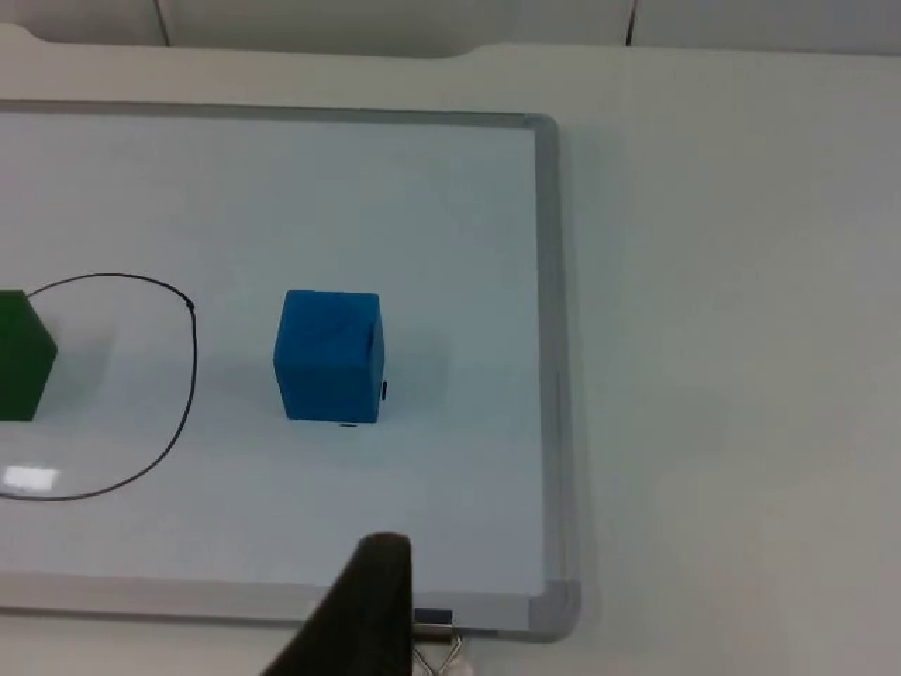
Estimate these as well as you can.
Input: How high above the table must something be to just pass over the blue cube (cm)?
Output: It reaches 5 centimeters.
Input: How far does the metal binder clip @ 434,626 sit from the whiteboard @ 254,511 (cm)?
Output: ~11 centimeters
